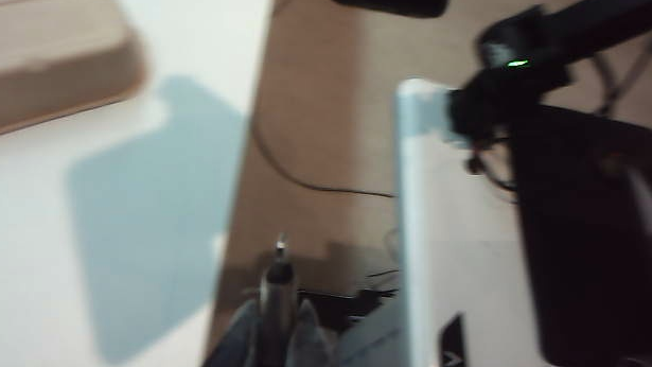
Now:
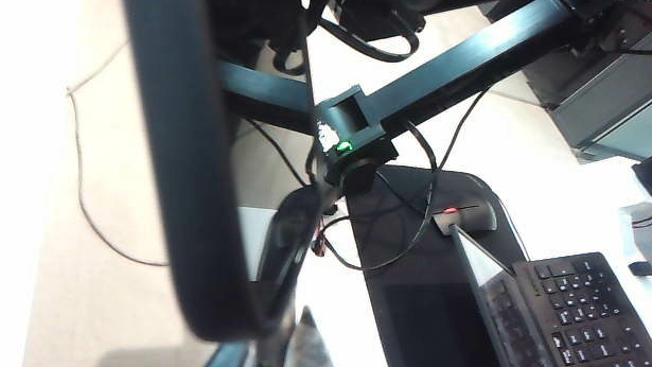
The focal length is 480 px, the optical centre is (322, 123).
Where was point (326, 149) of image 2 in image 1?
[496, 65]
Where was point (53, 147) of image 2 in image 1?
[257, 46]
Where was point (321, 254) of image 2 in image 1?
[473, 172]
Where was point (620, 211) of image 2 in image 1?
out of view
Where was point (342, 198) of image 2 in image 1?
[502, 127]
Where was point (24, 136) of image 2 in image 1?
[237, 34]
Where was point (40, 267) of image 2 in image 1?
[247, 134]
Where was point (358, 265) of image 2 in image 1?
[512, 189]
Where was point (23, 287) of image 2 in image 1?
[235, 147]
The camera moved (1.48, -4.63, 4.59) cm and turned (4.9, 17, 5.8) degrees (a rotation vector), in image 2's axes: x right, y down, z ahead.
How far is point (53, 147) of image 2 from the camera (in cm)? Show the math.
Match in image 1: (257, 46)
Lens distortion: small
Corrected for the turn = (257, 46) rotated by (-4.9, -17, -5.8) degrees = (96, 98)
Shift in y = 98 - 147 = -49 px
Pixels from centre = 98 - 123 = -25 px
Depth = (focal length * move down - pixels from centre * move ahead) / shift = (480 * (-4.63) - (-25) * 4.59) / (-49) = (-2222.4 - (-114.75)) / (-49) = -2107.65 / (-49) = 43.0 cm
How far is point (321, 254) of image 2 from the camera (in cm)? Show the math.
Match in image 1: (473, 172)
Lens distortion: small
Corrected for the turn = (473, 172) rotated by (-4.9, -17, -5.8) degrees = (333, 203)
Shift in y = 203 - 254 = -51 px
Pixels from centre = 203 - 123 = 80 px
Depth = (focal length * move down - pixels from centre * move ahead) / shift = (480 * (-4.63) - 80 * 4.59) / (-51) = (-2222.4 - 367.2) / (-51) = -2589.6 / (-51) = 50.8 cm
